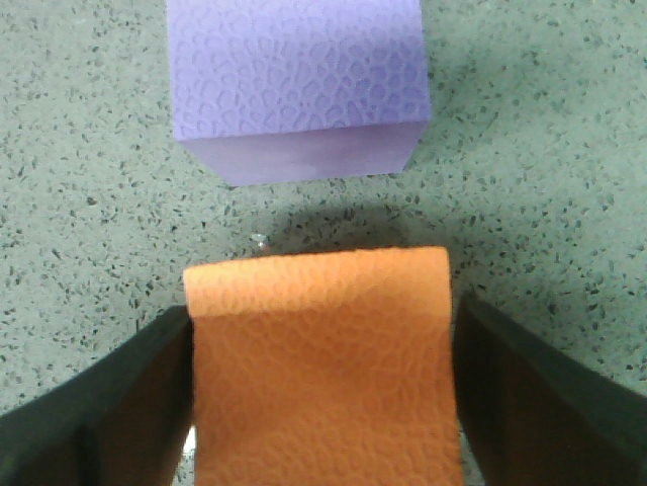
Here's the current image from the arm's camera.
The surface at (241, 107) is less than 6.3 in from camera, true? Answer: yes
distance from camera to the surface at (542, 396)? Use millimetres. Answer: Roughly 80 mm.
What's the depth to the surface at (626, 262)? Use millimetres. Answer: I'd say 164 mm.
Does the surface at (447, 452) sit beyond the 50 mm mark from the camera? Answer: yes
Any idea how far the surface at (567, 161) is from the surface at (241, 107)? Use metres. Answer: Looks like 0.115 m.
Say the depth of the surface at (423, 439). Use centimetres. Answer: It's roughly 10.1 cm from the lens.
